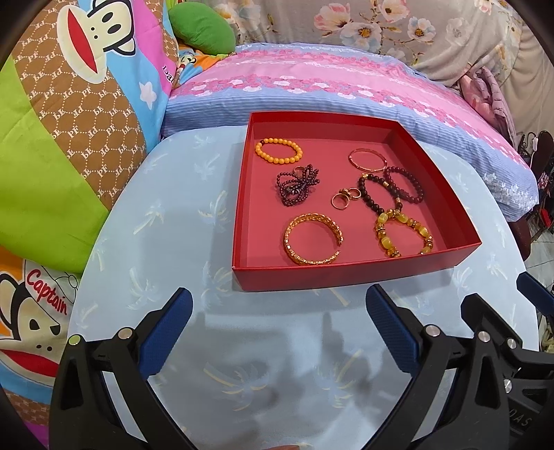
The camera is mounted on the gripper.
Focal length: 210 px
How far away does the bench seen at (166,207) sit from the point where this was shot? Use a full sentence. The bench seen at (166,207) is at a depth of 9.2 inches.
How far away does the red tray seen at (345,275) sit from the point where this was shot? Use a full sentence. The red tray seen at (345,275) is at a depth of 6.0 inches.
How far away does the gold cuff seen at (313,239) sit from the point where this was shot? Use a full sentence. The gold cuff seen at (313,239) is at a depth of 8.1 inches.
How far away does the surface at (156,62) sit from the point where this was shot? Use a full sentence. The surface at (156,62) is at a depth of 11.8 inches.
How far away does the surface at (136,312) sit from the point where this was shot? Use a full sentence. The surface at (136,312) is at a depth of 6.3 inches.
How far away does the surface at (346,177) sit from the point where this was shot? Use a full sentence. The surface at (346,177) is at a depth of 10.3 inches.
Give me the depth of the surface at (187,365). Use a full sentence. The distance between the camera and the surface at (187,365) comes out to 5.4 inches.
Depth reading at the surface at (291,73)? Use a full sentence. The surface at (291,73) lies at roughly 18.0 inches from the camera.
